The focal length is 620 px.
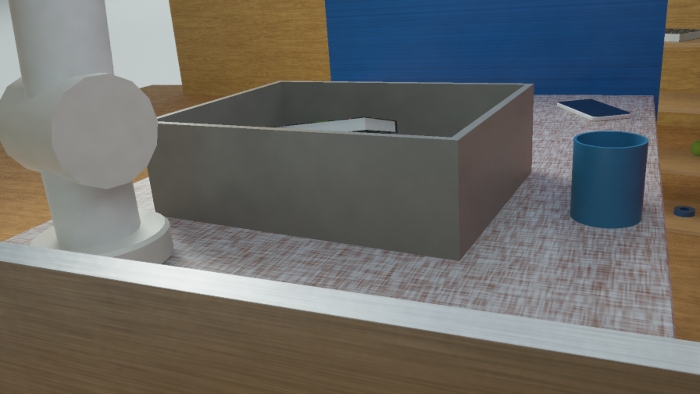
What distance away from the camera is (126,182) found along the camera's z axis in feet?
1.965

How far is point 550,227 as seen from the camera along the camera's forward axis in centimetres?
66.1

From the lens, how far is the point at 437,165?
0.579m

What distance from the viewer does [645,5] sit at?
121.7cm

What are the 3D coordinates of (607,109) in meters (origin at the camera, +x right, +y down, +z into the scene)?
(0.469, -0.159, 1.133)

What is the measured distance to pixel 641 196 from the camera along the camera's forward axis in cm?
64.8

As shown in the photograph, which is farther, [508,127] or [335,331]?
[508,127]

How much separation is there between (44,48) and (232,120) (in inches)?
13.86

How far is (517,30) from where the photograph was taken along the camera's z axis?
132.8 centimetres

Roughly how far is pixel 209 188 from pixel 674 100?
1930mm

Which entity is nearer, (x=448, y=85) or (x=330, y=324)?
(x=330, y=324)

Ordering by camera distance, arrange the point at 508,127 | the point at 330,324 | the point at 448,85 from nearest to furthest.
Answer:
the point at 330,324
the point at 508,127
the point at 448,85

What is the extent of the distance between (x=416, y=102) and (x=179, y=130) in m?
0.340

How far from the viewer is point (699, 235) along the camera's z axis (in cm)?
209.7

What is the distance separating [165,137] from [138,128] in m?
0.136

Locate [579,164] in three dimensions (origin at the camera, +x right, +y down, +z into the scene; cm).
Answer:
(24.0, -3.4, 65.2)

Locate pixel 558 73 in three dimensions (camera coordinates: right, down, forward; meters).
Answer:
(0.443, -0.263, 1.323)

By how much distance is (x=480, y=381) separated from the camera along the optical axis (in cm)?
23.3

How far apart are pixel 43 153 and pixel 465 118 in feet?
1.744

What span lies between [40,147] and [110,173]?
0.063 metres

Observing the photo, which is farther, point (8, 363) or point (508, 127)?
point (508, 127)

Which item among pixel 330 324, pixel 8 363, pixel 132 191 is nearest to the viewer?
pixel 330 324

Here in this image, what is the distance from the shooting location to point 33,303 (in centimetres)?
33.0
